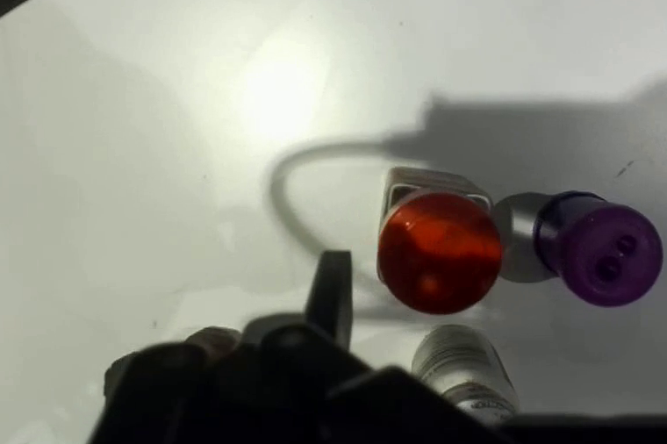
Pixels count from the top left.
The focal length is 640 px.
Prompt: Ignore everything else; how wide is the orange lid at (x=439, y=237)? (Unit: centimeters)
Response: Looks like 4cm.

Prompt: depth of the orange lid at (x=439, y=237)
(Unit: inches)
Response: It's 9in away.

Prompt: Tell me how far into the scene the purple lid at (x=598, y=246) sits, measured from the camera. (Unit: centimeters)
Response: Depth: 27cm.

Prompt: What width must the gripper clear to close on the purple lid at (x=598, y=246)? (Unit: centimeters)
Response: Around 4cm, I'd say.

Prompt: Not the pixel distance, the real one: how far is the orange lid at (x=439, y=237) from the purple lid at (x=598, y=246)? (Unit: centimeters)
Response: My estimate is 9cm.

